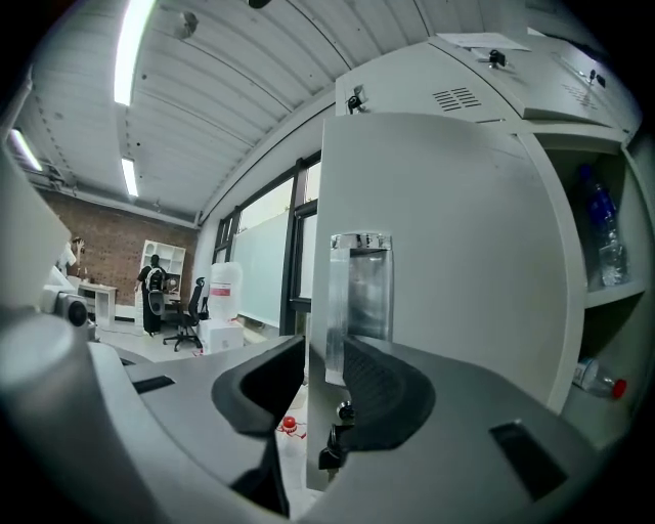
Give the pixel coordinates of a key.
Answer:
(332,449)

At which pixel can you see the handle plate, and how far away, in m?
(359, 298), 0.106 m

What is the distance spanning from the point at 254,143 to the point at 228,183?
0.857 meters

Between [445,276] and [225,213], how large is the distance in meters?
3.748

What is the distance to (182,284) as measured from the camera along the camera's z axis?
294.7cm

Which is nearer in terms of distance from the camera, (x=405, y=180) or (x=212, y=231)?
(x=405, y=180)

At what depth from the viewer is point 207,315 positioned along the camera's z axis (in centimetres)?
244.7

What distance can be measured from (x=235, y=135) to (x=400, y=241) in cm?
235.3

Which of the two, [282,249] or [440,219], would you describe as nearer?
[440,219]

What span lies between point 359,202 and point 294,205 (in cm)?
146.5

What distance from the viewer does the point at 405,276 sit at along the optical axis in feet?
0.333

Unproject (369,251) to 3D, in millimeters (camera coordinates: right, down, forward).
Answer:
(32, -6, 108)

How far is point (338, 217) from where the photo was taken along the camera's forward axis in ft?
0.377

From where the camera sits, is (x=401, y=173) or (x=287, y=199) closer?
(x=401, y=173)

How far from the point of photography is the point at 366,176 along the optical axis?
0.382 feet

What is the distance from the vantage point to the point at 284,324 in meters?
1.218

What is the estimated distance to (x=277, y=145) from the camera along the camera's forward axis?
1.487 metres

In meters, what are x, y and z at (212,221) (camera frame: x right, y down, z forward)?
(-2.627, -0.875, 3.087)

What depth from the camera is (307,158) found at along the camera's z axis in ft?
5.243
